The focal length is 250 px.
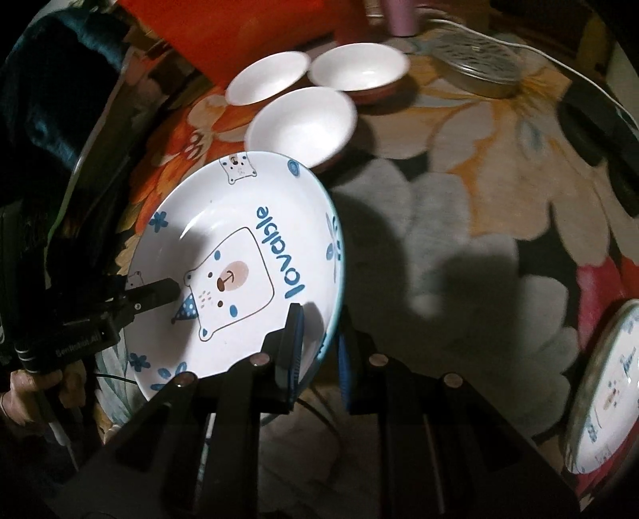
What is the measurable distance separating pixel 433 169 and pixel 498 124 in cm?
11.8

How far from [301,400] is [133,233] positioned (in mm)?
362

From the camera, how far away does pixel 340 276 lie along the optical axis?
0.104 m

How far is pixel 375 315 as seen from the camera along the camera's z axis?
0.194 metres

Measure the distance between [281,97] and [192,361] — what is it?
26.1cm

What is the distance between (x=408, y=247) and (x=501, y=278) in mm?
90

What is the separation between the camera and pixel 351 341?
87 millimetres

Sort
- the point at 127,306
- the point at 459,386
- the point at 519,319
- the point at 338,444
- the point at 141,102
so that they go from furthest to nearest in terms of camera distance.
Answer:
1. the point at 141,102
2. the point at 338,444
3. the point at 519,319
4. the point at 127,306
5. the point at 459,386

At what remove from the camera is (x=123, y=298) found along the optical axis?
13.0cm

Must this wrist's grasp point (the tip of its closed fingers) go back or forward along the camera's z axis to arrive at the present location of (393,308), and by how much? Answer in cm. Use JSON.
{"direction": "forward", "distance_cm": 6.1}

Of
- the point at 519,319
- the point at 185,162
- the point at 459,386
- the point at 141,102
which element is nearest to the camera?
the point at 459,386

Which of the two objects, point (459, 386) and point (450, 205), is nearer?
point (459, 386)

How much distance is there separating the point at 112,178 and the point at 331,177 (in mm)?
518

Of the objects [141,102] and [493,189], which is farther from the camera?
[141,102]

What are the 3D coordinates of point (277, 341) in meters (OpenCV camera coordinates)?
(-0.015, 0.034, 0.090)

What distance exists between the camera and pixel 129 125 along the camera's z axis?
15.42 inches

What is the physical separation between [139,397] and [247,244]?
318 mm

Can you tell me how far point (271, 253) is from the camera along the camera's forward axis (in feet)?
0.494

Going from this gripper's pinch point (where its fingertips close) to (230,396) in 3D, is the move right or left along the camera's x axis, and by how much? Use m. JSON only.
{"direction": "left", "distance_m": 0.025}

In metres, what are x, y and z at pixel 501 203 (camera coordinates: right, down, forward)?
(0.175, -0.047, 0.178)

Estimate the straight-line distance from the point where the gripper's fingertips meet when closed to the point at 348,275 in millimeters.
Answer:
86

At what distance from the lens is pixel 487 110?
0.657ft

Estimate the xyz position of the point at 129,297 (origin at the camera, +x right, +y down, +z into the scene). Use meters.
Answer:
(-0.130, 0.030, 0.134)

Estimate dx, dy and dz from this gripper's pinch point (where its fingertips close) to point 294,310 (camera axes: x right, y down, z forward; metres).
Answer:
(-0.011, -0.010, -0.017)

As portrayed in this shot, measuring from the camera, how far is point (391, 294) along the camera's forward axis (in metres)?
0.194

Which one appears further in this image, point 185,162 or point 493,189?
point 185,162

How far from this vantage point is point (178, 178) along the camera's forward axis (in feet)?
1.043
